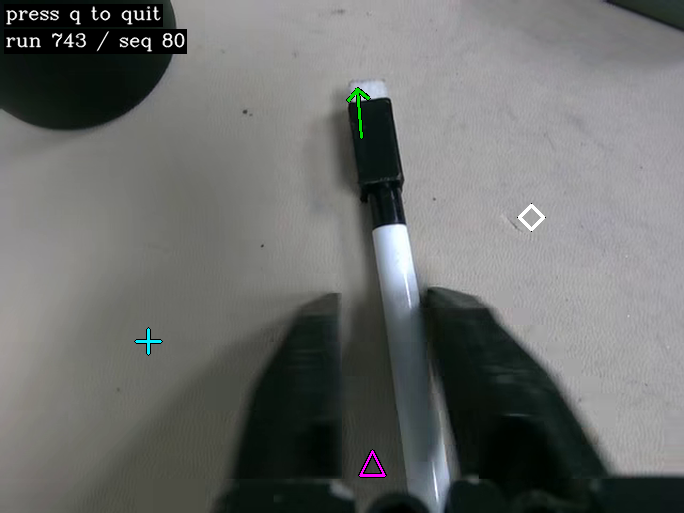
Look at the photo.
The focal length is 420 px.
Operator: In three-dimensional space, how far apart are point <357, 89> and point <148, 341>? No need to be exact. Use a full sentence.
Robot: Measured in 3D, the distance from point <357, 89> to point <148, 341> is 9 centimetres.
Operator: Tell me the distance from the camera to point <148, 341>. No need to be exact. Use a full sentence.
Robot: From where the picture was taken, point <148, 341> is about 11 centimetres away.
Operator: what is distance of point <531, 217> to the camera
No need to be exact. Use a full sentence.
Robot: Relative to the camera, point <531, 217> sits at a depth of 12 centimetres.
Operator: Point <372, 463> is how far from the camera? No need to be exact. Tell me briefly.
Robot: Along the camera's viewing axis, point <372, 463> is 10 centimetres out.
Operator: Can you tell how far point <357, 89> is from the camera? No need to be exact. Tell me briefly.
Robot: The photo places point <357, 89> at a depth of 12 centimetres.
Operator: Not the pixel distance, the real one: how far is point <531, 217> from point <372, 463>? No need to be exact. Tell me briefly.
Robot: distance from point <531, 217> to point <372, 463> is roughly 8 centimetres
